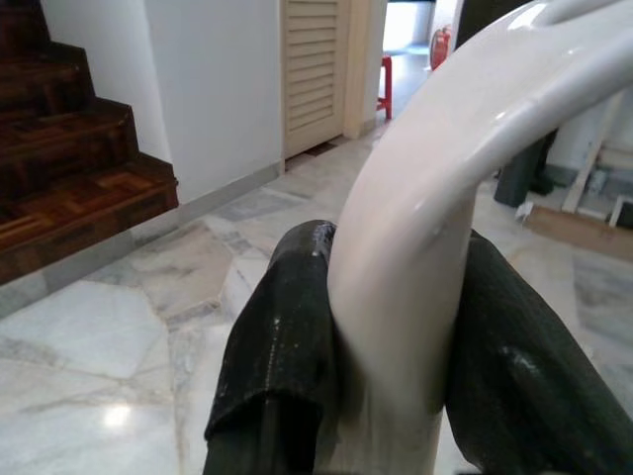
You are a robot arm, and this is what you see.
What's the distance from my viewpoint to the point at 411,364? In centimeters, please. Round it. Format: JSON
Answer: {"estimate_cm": 6}
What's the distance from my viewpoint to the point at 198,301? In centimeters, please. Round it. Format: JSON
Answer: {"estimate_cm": 114}
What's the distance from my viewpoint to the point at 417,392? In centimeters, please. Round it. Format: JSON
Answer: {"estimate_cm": 6}
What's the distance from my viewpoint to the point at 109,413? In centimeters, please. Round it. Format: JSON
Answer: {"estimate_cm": 85}
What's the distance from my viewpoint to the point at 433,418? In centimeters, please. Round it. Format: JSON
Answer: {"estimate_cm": 7}
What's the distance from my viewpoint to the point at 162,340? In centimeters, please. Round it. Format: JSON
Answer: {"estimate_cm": 101}
